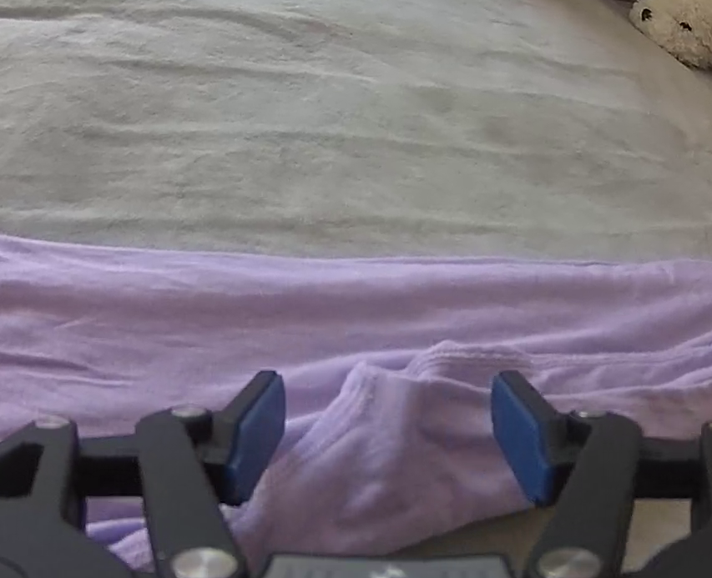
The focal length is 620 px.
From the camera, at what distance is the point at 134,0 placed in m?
0.332

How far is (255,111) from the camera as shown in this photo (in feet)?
0.963

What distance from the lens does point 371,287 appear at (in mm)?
226

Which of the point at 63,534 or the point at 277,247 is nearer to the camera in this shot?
the point at 63,534

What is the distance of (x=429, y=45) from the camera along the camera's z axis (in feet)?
1.310

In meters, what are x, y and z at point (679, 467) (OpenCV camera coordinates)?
(0.051, 0.030, 0.088)

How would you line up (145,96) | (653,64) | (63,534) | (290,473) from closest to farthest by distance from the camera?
(63,534) → (290,473) → (145,96) → (653,64)

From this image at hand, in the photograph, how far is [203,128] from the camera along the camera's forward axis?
273mm

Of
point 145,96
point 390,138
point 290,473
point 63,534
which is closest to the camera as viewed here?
point 63,534

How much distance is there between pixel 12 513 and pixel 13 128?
0.721 feet

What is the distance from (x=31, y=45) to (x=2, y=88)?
0.139ft

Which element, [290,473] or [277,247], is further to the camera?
[277,247]

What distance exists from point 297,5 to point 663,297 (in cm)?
28.8

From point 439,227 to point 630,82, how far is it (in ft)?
1.005

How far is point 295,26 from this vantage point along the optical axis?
36.1cm

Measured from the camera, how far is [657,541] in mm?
182

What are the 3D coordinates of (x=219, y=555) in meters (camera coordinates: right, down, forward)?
(-0.016, 0.031, 0.066)

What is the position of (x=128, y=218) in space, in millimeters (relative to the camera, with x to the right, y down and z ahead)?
(-86, -26, 224)

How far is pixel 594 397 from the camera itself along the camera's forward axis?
20.5 centimetres

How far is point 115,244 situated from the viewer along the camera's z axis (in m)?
0.214

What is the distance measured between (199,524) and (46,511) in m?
0.021

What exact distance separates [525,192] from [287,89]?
13.7 cm

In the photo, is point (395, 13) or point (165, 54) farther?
point (395, 13)
